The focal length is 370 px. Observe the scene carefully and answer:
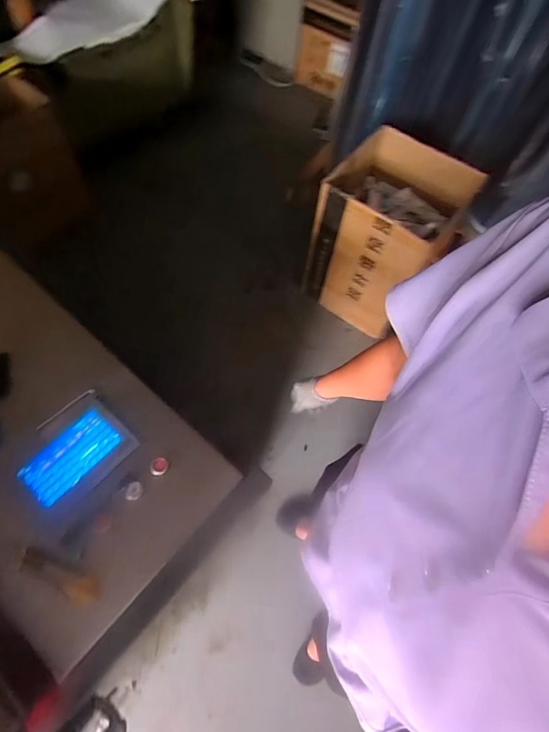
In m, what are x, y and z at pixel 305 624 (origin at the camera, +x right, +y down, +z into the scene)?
(0.103, 0.861, 1.235)

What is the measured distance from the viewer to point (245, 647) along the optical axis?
1.183m

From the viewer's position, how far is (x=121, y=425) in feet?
4.785

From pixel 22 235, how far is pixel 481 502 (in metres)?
2.514

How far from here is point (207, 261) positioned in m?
2.019

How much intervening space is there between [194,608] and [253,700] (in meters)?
0.308

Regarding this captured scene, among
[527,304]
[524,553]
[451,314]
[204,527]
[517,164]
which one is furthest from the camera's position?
[517,164]

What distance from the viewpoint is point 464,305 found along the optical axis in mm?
254

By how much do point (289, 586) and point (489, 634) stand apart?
4.238 feet

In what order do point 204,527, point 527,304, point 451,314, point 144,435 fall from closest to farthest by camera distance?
point 527,304, point 451,314, point 204,527, point 144,435

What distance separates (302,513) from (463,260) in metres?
1.140

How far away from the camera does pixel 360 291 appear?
155.1 cm

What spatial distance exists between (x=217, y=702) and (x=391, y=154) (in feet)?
6.677

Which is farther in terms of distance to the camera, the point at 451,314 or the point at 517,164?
the point at 517,164

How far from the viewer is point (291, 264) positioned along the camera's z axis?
6.318 feet

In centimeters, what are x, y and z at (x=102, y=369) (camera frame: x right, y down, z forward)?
(-64.7, 1.2, 139.5)

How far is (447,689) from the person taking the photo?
208mm

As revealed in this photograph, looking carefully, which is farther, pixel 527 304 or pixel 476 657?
pixel 527 304

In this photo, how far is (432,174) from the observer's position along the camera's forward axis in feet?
5.099

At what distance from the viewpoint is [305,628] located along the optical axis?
48.28 inches

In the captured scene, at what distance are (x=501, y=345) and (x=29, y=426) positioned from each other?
143.6cm

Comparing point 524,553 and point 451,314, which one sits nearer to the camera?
point 524,553

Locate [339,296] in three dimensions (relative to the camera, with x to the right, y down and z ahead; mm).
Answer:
(280, -297, 1595)
